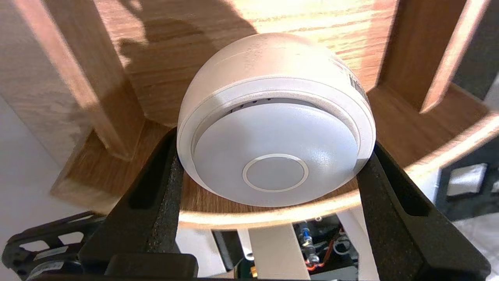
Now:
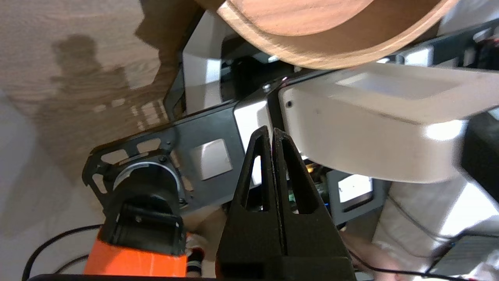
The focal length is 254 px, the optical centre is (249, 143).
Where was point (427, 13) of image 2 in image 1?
[406, 166]
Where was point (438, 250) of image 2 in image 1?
out of view
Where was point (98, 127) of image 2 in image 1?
hidden
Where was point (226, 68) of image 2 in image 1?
hidden
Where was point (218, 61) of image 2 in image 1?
hidden
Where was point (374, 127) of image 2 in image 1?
out of view
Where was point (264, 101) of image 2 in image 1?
hidden
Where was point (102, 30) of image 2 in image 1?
hidden
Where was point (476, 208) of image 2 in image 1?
out of view
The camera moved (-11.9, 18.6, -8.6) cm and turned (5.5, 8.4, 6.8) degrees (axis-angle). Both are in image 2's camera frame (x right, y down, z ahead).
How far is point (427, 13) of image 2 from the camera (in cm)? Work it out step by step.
In image 1: (406, 166)
Lens distortion: small
Corrected for the turn = (406, 166) rotated by (-5.5, -8.4, -6.8) degrees = (363, 173)
Parallax in y = 173 − 13 = 160 px
Pixels from centre = 173 − 143 = 30 px
Depth = (focal length × move down − pixels from centre × move ahead) ÷ parallax = (254 × 18.6 − 30 × (-8.6)) ÷ 160 = (4724.4 − (-258)) ÷ 160 = 4982.4 ÷ 160 = 31.1 cm
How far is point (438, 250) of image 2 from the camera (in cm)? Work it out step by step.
In image 1: out of view, so can't triangulate
Depth ≈ 81.1 cm
